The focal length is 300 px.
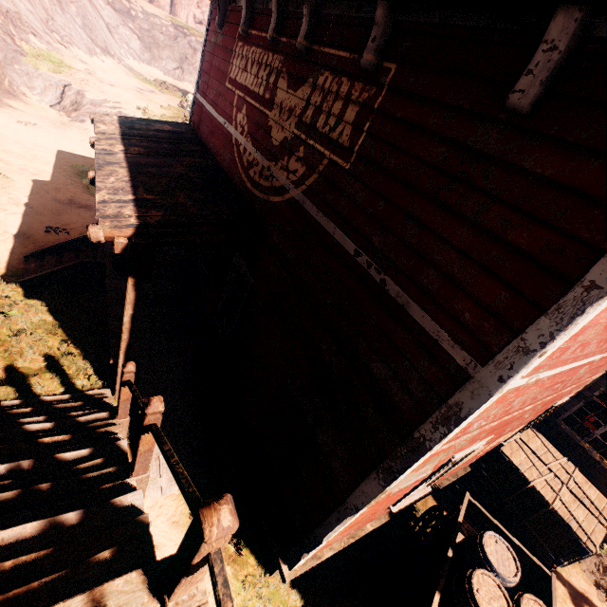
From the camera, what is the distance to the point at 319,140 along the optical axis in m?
3.86

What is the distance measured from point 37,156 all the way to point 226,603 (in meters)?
17.1

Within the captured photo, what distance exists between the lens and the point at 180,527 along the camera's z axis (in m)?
4.91

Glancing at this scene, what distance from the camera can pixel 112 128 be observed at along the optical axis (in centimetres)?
713

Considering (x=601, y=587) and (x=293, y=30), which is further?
(x=601, y=587)

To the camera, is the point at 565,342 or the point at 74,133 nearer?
the point at 565,342

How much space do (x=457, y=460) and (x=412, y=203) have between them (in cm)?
419

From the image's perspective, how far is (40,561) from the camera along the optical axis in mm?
2049

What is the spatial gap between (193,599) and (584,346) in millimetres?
3669

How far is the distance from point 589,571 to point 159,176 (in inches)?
507

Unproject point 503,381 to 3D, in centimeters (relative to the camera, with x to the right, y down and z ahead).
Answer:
(137, 54, 209)

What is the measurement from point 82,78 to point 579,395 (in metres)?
28.8

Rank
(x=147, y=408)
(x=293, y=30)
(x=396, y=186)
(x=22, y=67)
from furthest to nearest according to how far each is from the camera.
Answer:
1. (x=22, y=67)
2. (x=293, y=30)
3. (x=396, y=186)
4. (x=147, y=408)

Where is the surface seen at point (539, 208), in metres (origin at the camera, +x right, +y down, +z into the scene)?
(1.52, -0.61, 1.96)

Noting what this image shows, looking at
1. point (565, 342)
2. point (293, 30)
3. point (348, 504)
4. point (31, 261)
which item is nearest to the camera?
point (565, 342)

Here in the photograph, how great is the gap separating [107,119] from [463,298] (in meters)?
9.31

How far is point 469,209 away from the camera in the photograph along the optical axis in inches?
91.2

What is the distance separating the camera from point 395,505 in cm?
464

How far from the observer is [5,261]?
7730 mm

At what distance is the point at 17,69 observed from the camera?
54.9 feet

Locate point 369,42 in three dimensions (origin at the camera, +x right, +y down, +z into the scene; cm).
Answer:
(66, -263, 305)

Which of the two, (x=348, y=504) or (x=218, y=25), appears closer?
(x=348, y=504)

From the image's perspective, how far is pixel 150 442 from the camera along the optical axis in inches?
111
